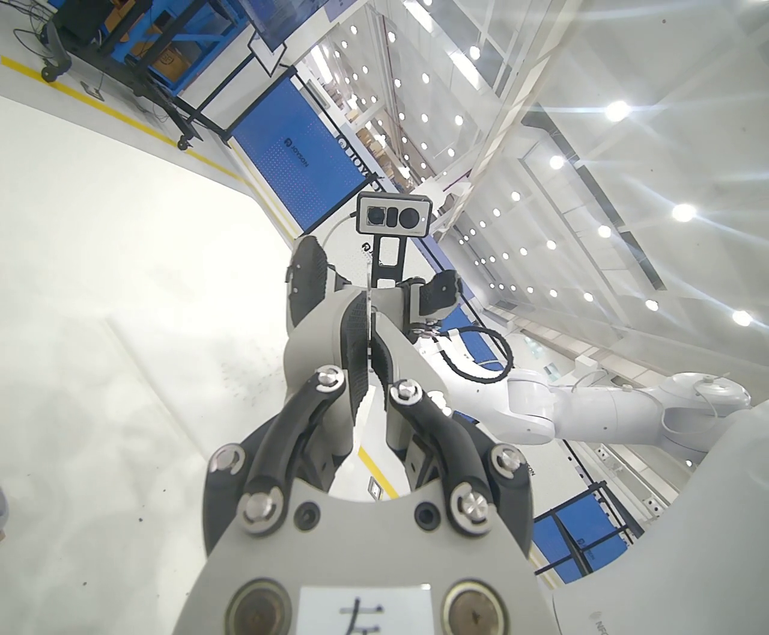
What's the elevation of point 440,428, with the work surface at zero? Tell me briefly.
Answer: It's 0.220 m up.
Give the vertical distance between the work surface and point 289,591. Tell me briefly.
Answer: It's 0.189 m up.
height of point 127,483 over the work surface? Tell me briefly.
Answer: It's 0.000 m up.
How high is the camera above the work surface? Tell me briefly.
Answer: It's 0.238 m up.
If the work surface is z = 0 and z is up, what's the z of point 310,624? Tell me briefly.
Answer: It's 0.191 m up.
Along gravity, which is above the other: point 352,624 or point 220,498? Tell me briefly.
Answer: Point 352,624 is higher.
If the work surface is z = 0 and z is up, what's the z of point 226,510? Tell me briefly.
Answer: Its height is 0.172 m.
